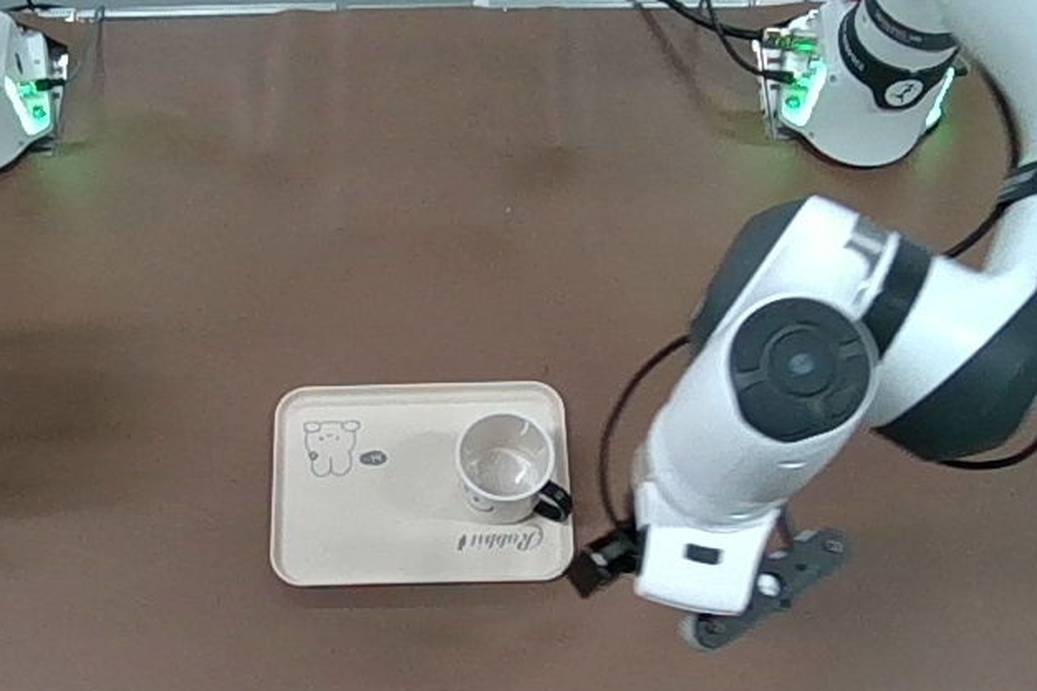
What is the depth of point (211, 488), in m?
1.143
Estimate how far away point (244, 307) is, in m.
1.216
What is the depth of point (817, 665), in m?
1.062
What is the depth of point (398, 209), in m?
1.242
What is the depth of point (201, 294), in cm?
122.7
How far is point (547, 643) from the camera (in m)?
1.076
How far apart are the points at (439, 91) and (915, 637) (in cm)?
80.7
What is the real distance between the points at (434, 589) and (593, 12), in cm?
77.2
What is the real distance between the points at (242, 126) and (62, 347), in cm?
34.3
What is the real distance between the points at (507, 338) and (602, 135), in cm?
29.4
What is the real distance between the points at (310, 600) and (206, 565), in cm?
11.4
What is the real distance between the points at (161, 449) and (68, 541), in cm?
13.5
